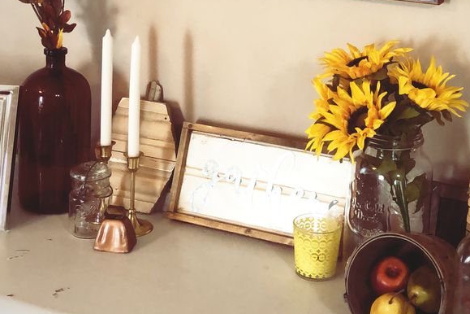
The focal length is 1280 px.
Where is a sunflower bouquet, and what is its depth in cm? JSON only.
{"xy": [381, 116], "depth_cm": 182.3}
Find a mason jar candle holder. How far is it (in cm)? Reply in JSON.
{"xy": [88, 198], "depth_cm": 205.5}
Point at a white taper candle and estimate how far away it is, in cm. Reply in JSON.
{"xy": [134, 99], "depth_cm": 206.7}
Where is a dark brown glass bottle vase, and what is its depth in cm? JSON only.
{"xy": [51, 133], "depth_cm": 211.7}
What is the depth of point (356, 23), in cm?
202.8
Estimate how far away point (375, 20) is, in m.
2.015
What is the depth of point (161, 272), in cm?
195.1
